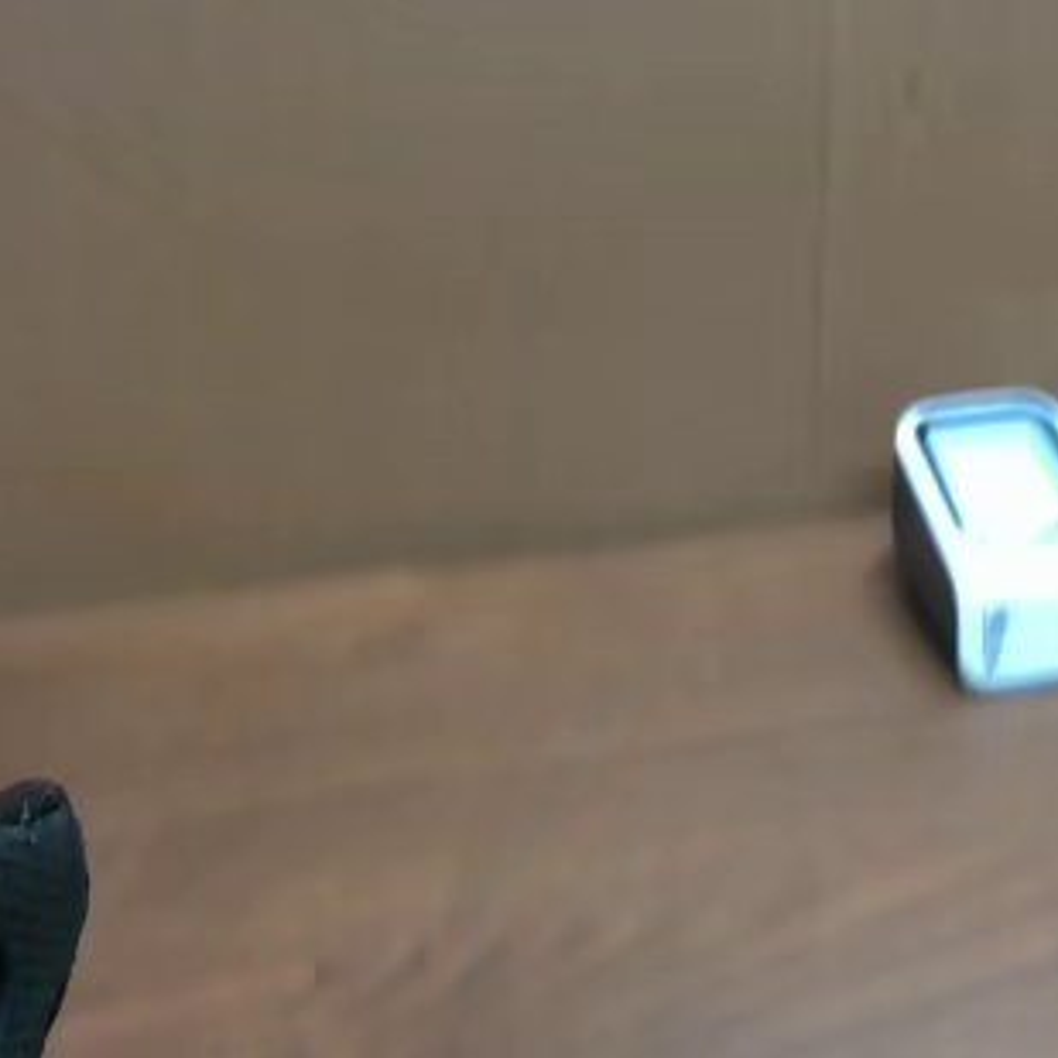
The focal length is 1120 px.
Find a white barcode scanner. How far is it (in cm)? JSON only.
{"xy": [1022, 552], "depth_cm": 49.3}
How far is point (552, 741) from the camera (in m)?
0.50
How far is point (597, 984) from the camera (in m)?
0.39
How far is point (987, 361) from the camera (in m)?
0.62
